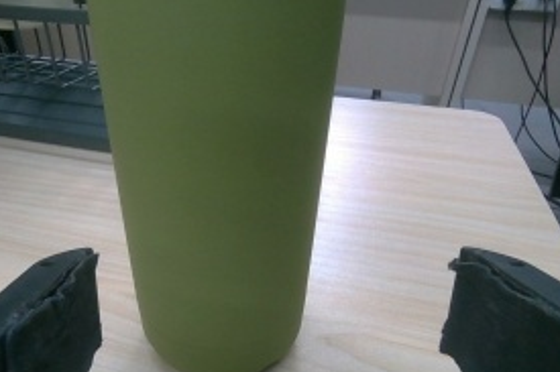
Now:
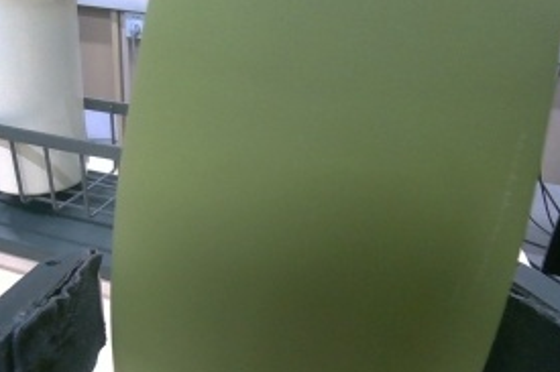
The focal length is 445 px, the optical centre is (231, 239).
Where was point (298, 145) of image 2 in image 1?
out of view
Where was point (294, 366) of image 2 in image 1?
out of view
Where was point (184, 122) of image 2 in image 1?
out of view
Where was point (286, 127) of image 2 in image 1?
out of view
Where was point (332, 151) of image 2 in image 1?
out of view
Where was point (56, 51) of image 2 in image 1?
out of view
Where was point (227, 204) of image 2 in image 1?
out of view
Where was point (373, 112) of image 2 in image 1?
out of view
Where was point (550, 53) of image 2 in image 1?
out of view
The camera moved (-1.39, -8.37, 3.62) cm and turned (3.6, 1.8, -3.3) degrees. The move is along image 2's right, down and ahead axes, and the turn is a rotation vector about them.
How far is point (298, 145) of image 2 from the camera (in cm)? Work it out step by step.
Same point in image 1: out of view, so can't triangulate
Depth by eye ~ 5.1 cm
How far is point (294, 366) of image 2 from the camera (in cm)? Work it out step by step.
Same point in image 1: out of view, so can't triangulate
Depth by eye ~ 5.9 cm
